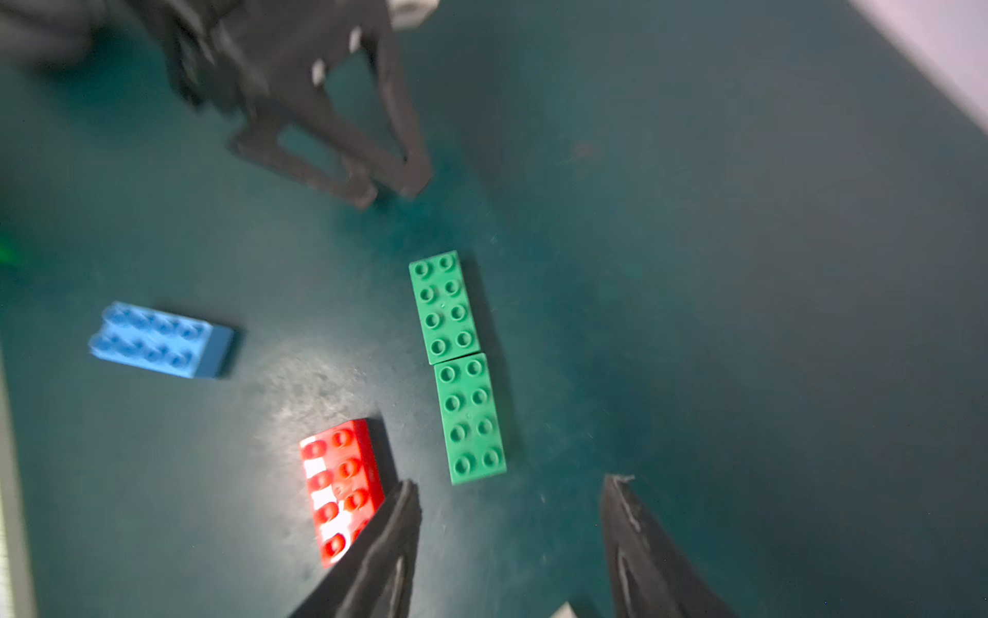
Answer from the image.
> Nearest to the fingers out of the blue brick seen at 152,340 and the green lego brick seen at 471,430?
the green lego brick
